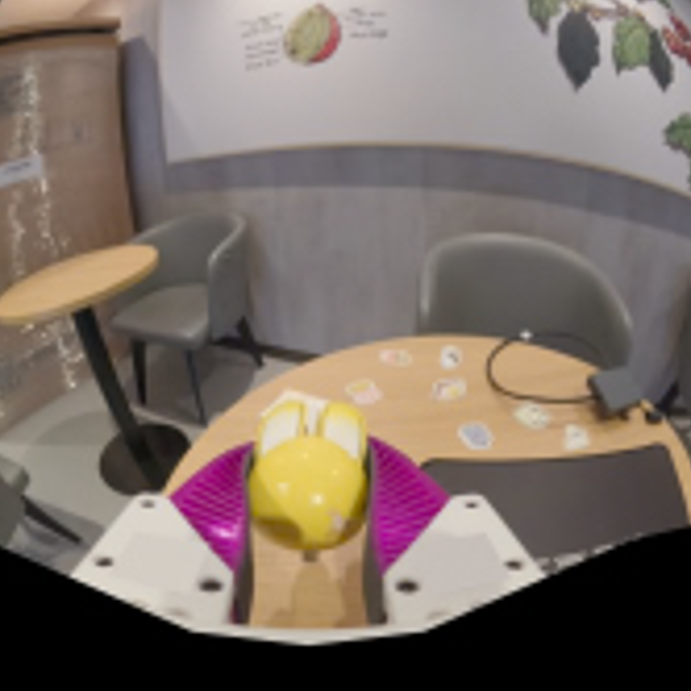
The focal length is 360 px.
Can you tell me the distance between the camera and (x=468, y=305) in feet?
3.411

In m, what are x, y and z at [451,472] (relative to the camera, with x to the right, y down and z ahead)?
(0.094, 0.111, 0.295)

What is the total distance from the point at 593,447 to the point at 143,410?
5.980 feet

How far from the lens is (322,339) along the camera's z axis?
5.805ft

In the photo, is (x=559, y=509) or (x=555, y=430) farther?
(x=555, y=430)

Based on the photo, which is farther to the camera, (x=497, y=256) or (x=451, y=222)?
(x=451, y=222)

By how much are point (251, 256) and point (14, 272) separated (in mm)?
1217

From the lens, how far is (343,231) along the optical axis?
1.436m

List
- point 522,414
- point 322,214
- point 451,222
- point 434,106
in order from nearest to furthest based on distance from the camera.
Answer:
1. point 522,414
2. point 434,106
3. point 451,222
4. point 322,214

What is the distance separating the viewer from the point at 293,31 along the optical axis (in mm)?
976

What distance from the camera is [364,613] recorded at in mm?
193

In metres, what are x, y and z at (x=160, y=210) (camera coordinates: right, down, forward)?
(-1.009, -0.735, 1.716)

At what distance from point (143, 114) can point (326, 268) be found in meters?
1.305

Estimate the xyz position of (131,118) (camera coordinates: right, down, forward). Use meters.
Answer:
(-1.148, -1.228, 1.439)

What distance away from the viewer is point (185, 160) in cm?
145.7

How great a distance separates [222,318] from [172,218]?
0.774 meters

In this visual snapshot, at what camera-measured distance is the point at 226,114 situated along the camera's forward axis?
1.265m

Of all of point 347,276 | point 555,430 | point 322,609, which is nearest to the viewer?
point 322,609

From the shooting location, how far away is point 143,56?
1196 millimetres

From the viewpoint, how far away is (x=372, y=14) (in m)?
0.868

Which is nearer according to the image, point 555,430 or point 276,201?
point 555,430

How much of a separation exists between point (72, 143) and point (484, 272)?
190.8 centimetres

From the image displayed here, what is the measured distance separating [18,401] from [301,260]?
1720 millimetres
